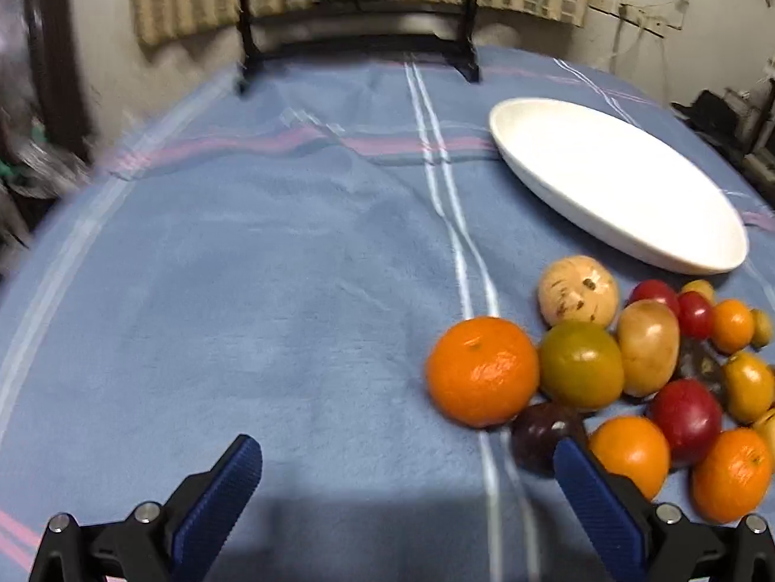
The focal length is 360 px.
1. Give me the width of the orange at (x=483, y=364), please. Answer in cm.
4.3 cm
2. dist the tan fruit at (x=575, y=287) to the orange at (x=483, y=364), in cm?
6.7 cm
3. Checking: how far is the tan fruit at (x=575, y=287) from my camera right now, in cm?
15.6 cm
